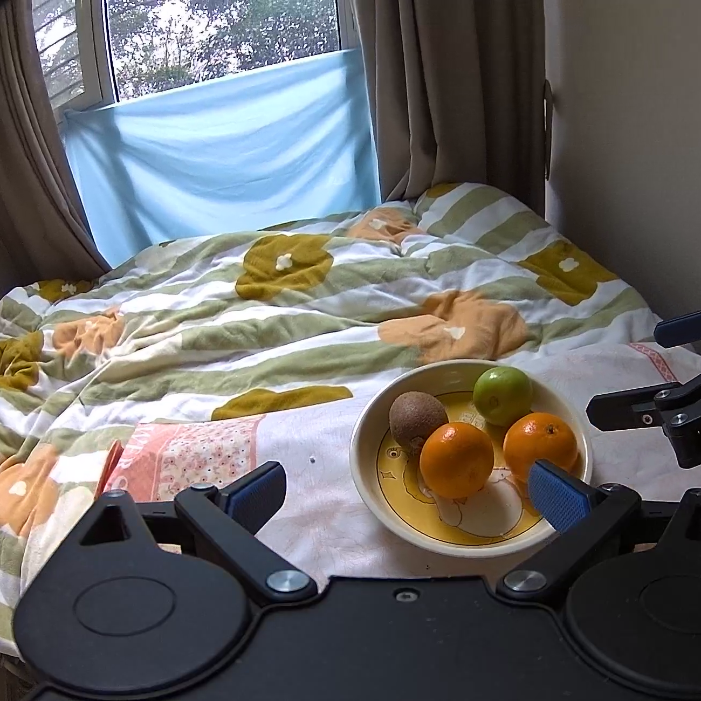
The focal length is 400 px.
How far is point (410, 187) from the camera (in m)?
1.240
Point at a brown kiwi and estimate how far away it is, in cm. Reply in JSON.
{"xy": [417, 414], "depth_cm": 33.2}
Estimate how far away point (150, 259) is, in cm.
109.3
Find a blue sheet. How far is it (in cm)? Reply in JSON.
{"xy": [273, 144], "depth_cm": 124.2}
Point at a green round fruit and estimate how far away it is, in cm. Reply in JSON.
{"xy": [501, 390], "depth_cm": 34.7}
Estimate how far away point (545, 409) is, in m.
0.364
